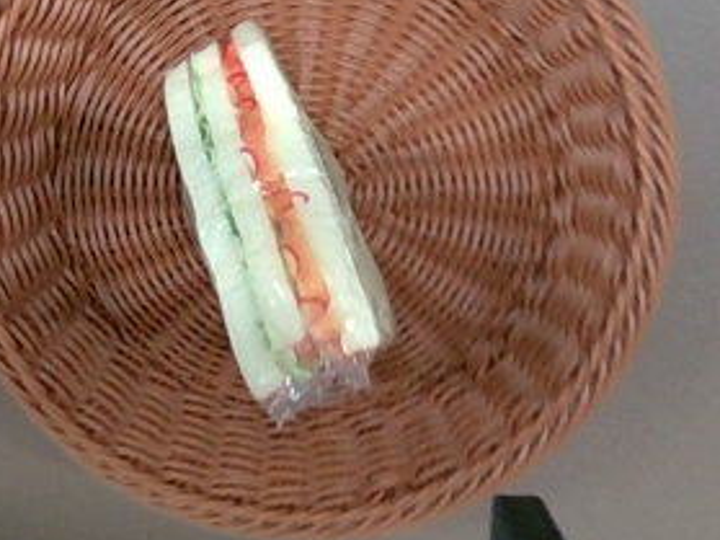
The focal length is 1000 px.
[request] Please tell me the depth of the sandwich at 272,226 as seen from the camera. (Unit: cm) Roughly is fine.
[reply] 35
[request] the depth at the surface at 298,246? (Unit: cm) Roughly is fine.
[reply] 35
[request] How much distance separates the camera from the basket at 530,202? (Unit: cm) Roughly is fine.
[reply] 44
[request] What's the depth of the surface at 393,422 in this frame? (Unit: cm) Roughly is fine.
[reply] 46
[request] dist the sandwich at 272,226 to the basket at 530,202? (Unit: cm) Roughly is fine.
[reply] 14
